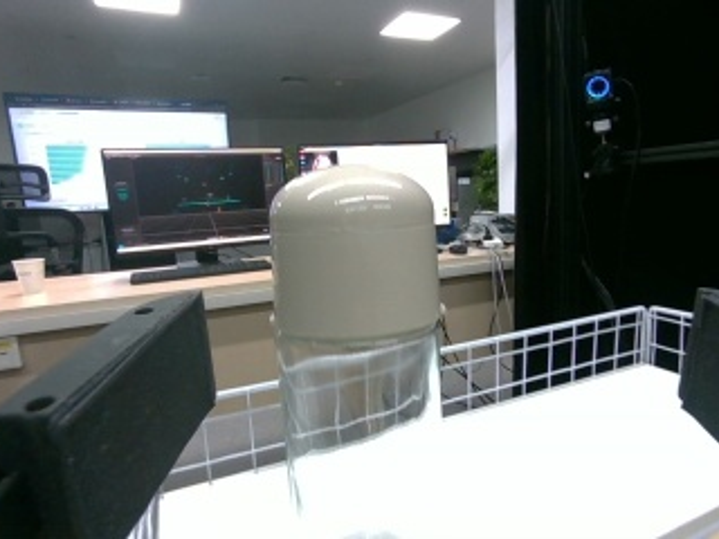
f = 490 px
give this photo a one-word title container
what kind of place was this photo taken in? an office or lab
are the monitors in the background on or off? they're switched on
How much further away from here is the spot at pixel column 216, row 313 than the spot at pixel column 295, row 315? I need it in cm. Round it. The gap is 130 cm.
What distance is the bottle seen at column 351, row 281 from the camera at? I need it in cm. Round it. Estimated at 15 cm.
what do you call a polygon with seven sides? a heptagon
